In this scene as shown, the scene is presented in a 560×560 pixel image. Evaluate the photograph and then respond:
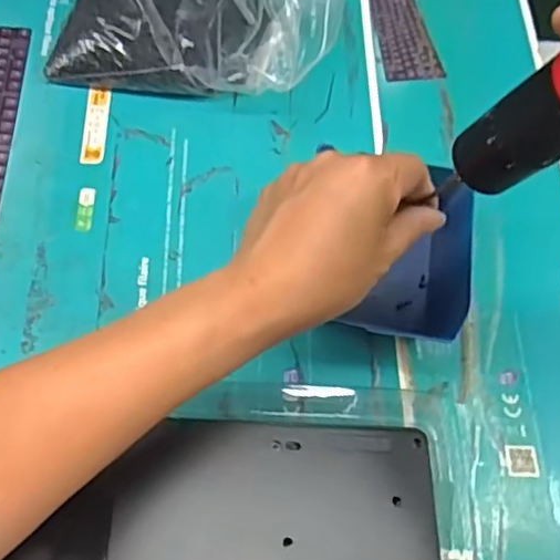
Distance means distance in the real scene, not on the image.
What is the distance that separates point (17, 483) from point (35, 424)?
0.072 feet

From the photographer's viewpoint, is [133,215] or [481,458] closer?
[481,458]

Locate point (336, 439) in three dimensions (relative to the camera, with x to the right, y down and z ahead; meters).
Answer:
(0.031, 0.088, 0.366)

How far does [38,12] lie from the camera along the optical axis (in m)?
0.545

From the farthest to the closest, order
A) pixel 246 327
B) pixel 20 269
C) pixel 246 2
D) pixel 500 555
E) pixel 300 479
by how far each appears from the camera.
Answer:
pixel 246 2
pixel 20 269
pixel 500 555
pixel 300 479
pixel 246 327

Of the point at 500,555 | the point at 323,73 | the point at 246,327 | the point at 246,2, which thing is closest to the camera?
the point at 246,327

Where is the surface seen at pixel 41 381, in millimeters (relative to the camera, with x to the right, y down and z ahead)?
(-92, 39, 251)

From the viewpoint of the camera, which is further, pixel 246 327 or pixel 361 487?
pixel 361 487

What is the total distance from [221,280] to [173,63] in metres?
0.264

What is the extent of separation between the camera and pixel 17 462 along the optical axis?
0.235 meters

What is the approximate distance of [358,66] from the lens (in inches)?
21.91

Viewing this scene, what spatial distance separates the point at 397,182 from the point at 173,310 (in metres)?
0.118

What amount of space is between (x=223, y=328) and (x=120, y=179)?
0.775 ft

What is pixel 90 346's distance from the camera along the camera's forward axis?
0.881ft

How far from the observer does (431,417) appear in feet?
1.369

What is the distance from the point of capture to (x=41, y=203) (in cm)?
45.9

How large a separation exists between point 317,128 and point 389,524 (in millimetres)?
300

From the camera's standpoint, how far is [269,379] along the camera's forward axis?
16.46 inches

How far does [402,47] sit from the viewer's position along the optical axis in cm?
57.4

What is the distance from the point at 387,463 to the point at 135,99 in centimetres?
33.0

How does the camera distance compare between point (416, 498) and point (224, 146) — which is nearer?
point (416, 498)

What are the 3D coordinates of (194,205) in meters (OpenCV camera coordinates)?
(-0.062, -0.053, 0.477)

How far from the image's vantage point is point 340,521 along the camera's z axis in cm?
34.0
